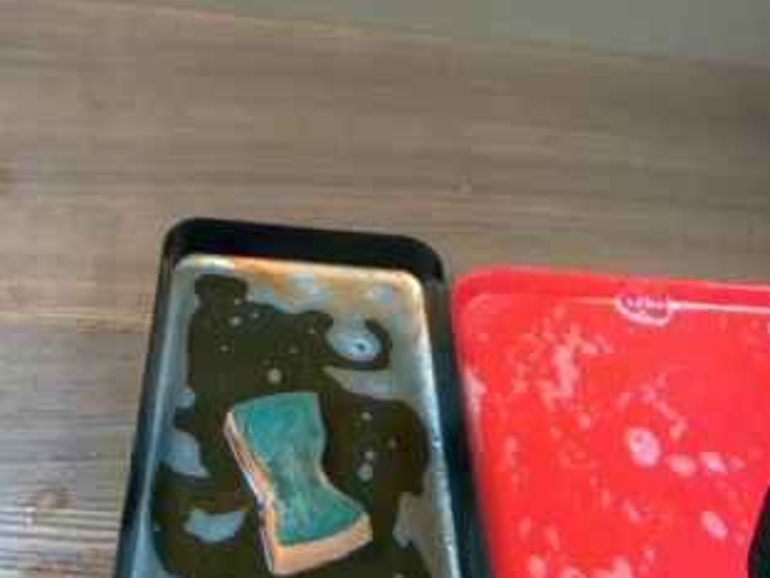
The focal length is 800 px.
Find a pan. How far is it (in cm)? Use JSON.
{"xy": [403, 324], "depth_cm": 54.2}
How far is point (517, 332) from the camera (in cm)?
56.1
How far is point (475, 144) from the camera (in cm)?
70.2
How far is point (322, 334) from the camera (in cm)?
52.7
